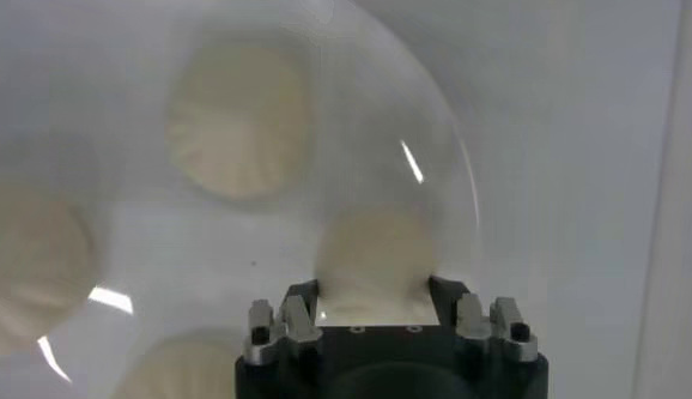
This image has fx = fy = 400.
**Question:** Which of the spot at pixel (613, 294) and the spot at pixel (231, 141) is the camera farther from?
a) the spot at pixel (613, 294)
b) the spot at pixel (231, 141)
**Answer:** a

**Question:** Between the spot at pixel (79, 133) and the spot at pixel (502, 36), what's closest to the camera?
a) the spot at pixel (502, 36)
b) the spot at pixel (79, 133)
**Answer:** b

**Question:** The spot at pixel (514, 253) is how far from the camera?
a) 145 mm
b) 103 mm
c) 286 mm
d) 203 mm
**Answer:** c

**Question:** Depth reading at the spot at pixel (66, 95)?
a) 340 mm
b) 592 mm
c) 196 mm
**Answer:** c

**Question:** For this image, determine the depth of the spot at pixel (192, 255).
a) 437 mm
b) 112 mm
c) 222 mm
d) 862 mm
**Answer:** c

